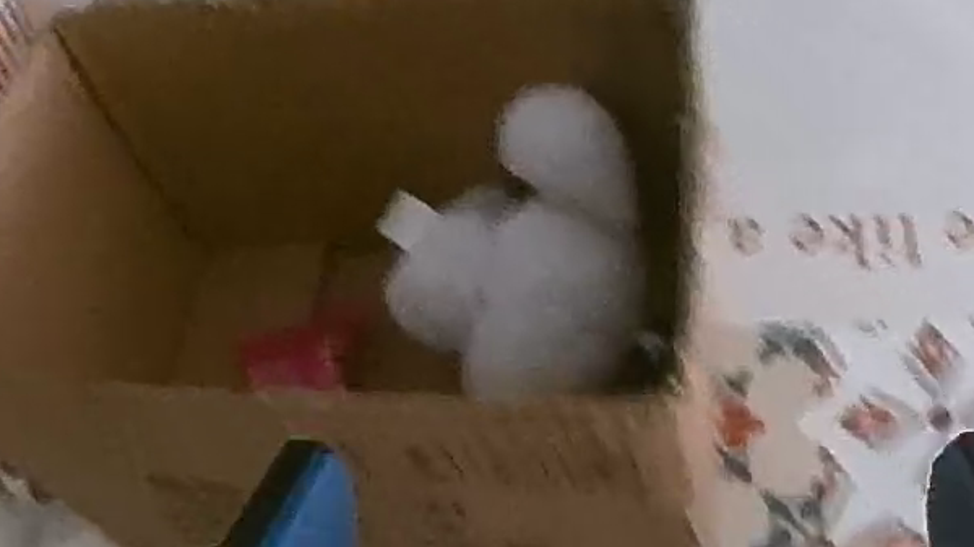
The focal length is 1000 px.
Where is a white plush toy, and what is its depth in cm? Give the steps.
Position in the image: (536, 289)
Edge pixels: (400, 250), (634, 233)
Span in the image = √((634 − 400)² + (250 − 233)²) = 235 px
Actual span ≈ 8.2 cm
Distance from the camera = focal length × actual span / span in the image = 1000 × 8.2 / 235 = 34.9 cm
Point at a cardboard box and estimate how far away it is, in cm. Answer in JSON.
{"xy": [184, 172], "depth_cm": 37.8}
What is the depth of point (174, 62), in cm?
32.9
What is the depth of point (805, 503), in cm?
34.1
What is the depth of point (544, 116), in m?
0.321
